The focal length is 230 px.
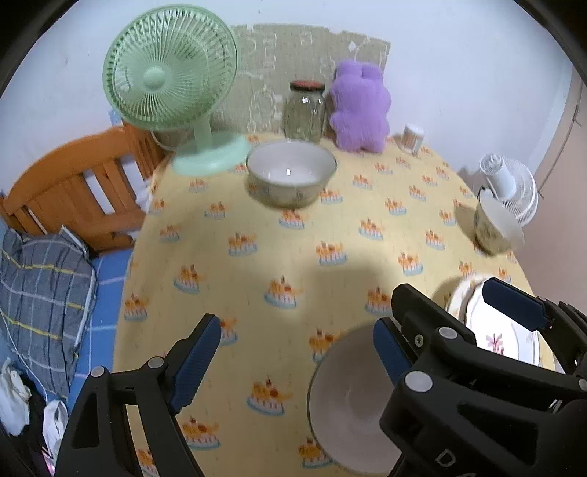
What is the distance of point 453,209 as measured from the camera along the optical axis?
0.373 metres

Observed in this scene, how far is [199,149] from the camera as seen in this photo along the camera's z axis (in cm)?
38.8

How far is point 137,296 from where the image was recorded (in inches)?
9.03

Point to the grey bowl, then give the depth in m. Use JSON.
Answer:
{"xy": [349, 404], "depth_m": 0.135}

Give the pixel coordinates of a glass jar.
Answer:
(305, 110)

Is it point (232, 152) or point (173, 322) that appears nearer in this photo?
point (173, 322)

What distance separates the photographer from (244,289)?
0.253 meters

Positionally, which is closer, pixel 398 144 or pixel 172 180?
pixel 172 180

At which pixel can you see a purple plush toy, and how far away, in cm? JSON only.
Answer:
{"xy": [361, 106], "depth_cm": 37.9}

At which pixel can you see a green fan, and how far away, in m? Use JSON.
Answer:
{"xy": [172, 84], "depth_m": 0.196}

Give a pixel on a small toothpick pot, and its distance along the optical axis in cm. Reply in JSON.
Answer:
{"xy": [413, 137], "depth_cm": 45.2}

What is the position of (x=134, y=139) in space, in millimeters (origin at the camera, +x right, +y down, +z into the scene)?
(-386, -278, 381)

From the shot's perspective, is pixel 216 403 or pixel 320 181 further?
pixel 320 181

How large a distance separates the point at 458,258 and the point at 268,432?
0.360 meters

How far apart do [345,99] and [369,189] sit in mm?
211

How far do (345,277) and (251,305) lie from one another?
11.6 cm

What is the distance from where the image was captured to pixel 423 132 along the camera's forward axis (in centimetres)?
44.3

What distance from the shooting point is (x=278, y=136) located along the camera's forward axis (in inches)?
18.73

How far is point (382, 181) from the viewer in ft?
1.295

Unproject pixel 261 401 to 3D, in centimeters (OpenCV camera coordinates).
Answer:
(-3.4, 14.0, 18.3)

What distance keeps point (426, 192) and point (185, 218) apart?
445 millimetres

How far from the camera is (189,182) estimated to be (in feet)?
1.180
